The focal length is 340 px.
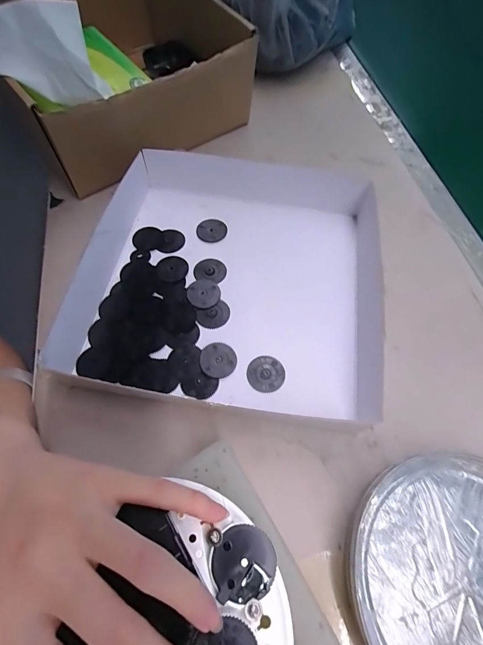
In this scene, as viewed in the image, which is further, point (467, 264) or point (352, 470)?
point (467, 264)

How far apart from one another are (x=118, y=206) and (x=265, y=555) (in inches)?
10.13

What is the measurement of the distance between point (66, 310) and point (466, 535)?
0.28 meters

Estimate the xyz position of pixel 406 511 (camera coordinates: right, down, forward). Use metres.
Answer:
(0.096, 0.110, 0.195)

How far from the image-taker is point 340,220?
0.31m

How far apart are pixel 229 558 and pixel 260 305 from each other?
169 millimetres

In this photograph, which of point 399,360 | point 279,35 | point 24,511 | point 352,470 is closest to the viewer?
point 24,511

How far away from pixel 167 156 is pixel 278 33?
0.20 m

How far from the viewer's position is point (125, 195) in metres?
0.28

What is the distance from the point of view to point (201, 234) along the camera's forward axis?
0.984 feet

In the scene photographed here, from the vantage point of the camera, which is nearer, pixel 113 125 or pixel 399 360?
pixel 399 360

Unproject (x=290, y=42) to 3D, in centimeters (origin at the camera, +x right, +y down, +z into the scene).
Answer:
(5.6, -31.8, 38.2)

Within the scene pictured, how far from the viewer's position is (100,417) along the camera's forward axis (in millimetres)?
228

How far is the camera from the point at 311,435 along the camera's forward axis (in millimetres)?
225

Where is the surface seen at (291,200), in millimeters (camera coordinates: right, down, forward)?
(46, -112, 309)

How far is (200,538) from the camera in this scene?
0.535ft

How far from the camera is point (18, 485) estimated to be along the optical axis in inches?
5.56

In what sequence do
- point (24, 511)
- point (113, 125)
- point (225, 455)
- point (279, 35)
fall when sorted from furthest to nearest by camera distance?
point (279, 35) > point (113, 125) > point (225, 455) > point (24, 511)

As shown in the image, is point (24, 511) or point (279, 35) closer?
point (24, 511)

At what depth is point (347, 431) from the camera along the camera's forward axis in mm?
226

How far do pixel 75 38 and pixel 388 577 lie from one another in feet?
1.33

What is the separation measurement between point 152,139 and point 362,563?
1.238ft

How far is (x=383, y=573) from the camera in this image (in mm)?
181
